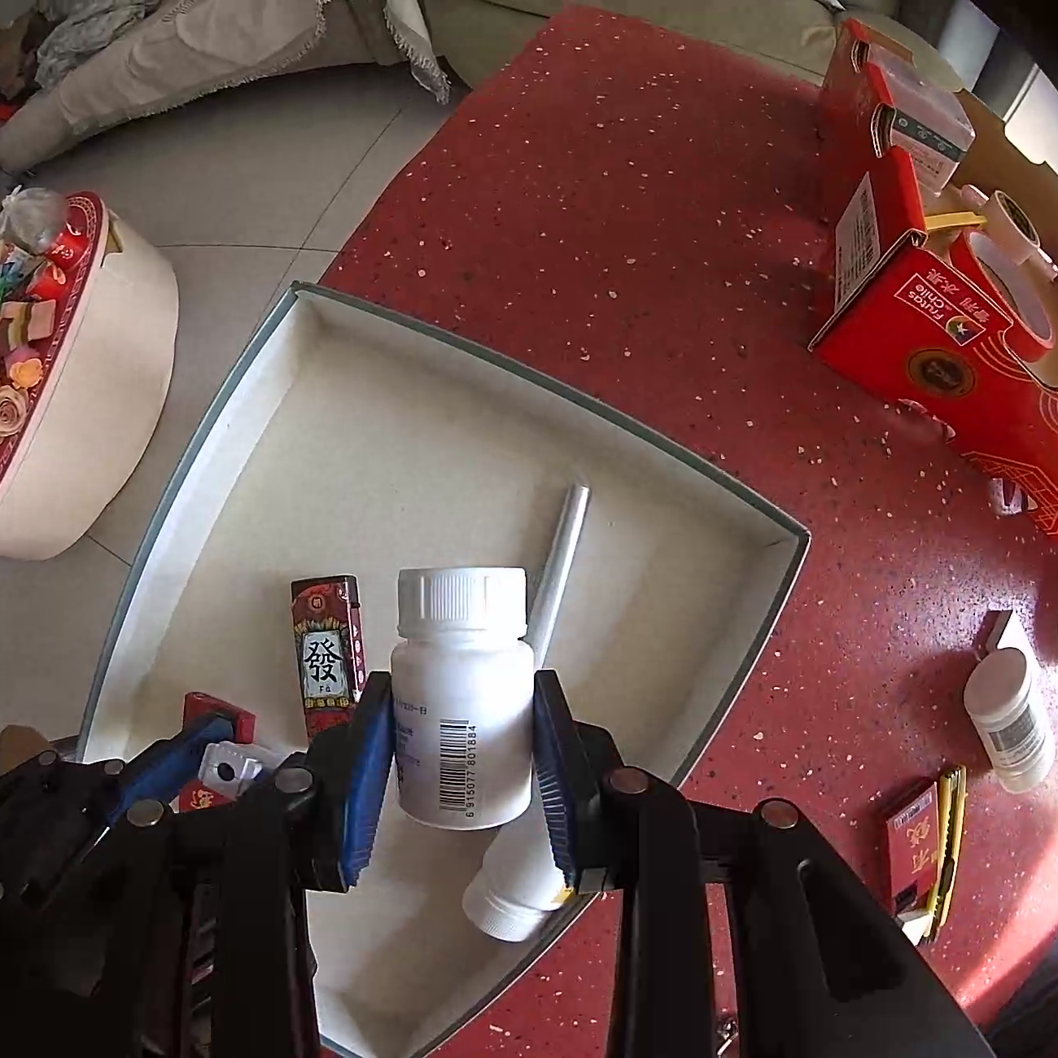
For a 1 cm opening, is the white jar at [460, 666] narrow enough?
No.

